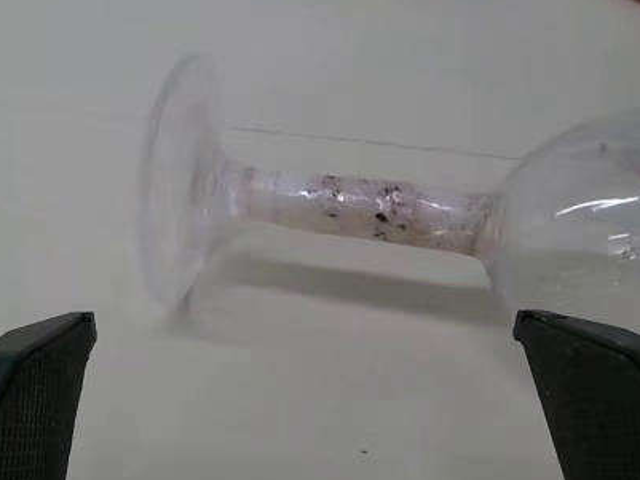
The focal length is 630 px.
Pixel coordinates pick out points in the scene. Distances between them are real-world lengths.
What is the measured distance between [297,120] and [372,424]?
0.17 metres

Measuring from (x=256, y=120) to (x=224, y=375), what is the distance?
0.15m

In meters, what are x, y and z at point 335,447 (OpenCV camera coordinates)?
(0.004, 0.047, 0.143)

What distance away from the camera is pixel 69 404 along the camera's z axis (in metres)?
0.08

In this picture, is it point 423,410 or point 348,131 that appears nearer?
point 423,410

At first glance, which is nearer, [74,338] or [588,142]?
[74,338]

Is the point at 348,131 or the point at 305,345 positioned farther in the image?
the point at 348,131

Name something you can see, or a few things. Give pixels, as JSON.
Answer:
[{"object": "glass", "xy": [412, 211]}]

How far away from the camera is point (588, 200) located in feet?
0.50

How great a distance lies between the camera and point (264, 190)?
17.1cm

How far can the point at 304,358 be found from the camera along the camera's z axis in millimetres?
168

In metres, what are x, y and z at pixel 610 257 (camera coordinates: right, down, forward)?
(0.064, 0.004, 0.149)

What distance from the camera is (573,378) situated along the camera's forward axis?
0.09 metres

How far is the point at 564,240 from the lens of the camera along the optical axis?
151 mm

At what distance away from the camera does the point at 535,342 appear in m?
0.10

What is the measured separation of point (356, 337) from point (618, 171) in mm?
75

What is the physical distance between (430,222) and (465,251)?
0.01m

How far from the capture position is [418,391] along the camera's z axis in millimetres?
161
